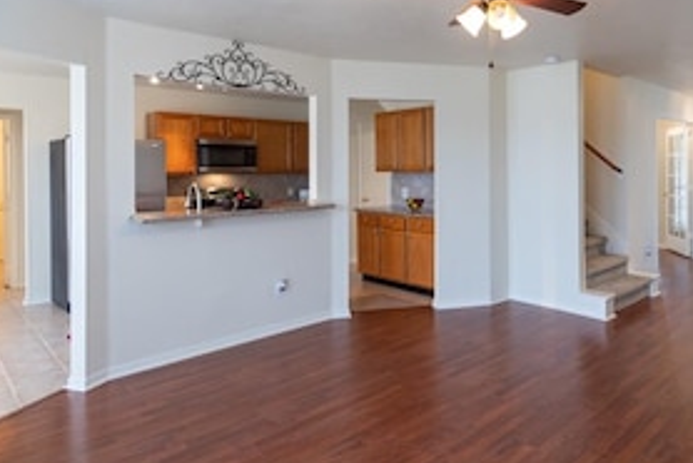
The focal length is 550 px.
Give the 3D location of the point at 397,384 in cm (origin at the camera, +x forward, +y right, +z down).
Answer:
(365, 38, 95)

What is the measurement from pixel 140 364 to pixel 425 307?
2617mm

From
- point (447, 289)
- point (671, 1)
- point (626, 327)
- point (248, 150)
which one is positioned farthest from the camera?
point (248, 150)

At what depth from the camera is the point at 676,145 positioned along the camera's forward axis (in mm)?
7357

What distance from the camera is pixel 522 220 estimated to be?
5.43 metres

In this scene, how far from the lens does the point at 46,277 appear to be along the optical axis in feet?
20.7

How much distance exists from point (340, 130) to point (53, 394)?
284 cm

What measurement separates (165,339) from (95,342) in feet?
1.60

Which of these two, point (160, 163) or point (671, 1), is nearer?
point (671, 1)

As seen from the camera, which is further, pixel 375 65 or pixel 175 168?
pixel 175 168

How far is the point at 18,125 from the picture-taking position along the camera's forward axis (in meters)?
6.43

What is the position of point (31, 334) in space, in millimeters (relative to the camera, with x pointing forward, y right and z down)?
(5172, -2559, 798)

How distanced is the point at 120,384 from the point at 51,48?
2145mm

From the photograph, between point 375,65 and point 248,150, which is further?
point 248,150

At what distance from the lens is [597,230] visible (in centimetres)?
623

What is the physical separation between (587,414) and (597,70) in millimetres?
3901

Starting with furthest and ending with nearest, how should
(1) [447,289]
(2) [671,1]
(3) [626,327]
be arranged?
(1) [447,289] → (3) [626,327] → (2) [671,1]

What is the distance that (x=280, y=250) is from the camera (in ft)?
15.9

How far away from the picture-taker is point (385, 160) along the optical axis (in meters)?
6.45

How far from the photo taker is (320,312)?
5.21 meters

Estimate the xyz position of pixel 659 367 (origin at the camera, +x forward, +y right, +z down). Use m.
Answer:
(3.65, 2.22, 0.92)

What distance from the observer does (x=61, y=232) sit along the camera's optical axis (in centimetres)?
610

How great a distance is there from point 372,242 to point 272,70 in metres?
2.82
